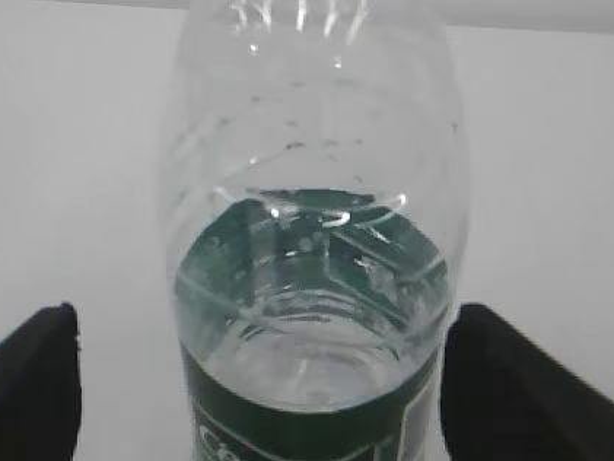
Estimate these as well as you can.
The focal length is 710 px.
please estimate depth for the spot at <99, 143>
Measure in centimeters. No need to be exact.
Estimated at 32 cm.

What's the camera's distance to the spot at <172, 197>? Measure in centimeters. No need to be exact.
That's 29 cm.

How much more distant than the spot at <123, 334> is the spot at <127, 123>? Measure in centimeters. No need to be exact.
Roughly 9 cm.

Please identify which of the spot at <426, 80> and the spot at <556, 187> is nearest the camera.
Closer: the spot at <556, 187>

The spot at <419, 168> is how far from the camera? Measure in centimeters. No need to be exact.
The depth is 31 cm.

